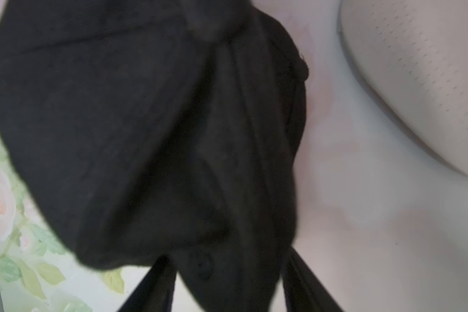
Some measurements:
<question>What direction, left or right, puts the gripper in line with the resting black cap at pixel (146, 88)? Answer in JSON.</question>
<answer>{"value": "left"}</answer>
